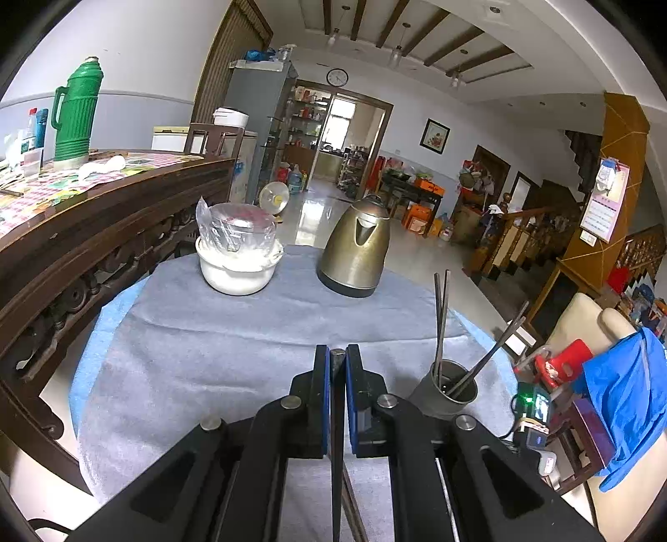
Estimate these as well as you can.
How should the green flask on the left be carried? Upright, by its side handle
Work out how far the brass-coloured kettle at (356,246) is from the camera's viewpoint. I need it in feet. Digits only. 1.8
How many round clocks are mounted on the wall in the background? One
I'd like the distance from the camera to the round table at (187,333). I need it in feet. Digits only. 1.2
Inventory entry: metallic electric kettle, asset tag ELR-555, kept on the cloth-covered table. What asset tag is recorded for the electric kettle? ELR-555
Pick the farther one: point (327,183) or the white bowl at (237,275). point (327,183)
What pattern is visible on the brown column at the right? Thin diagonal lines that cross
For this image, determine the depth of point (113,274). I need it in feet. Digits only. 1.2
